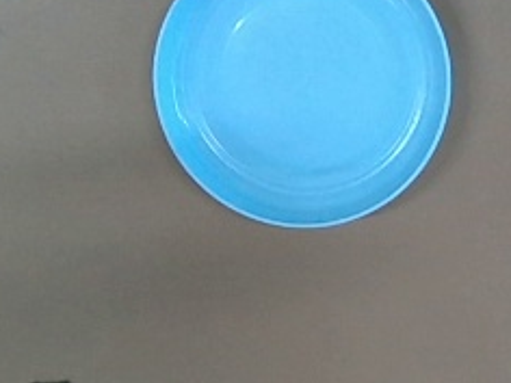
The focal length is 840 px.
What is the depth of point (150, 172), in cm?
58.8
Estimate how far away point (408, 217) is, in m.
0.584
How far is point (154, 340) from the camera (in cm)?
60.5
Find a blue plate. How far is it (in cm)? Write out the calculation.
Position in the image: (299, 59)
Edge pixels: (154, 78), (449, 78)
Apparent size = 449 - 154 = 295 px
True size: about 19.5 cm
Depth = focal length * true size / apparent size = 840 * 19.5 / 295 = 55.5 cm
